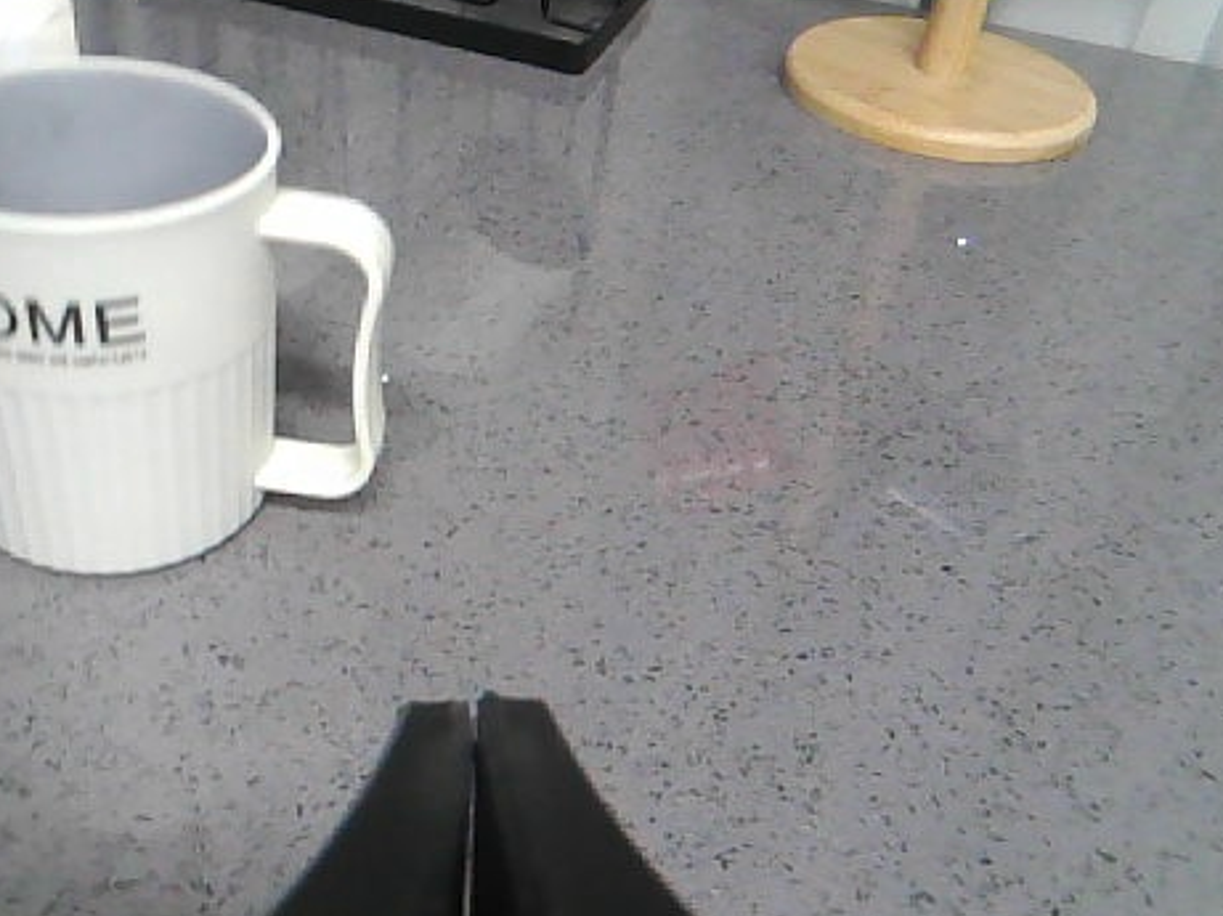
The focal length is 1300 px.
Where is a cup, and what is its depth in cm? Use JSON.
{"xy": [144, 306], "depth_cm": 26.8}
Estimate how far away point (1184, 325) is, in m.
0.452
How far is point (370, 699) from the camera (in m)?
0.289
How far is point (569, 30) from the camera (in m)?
0.599
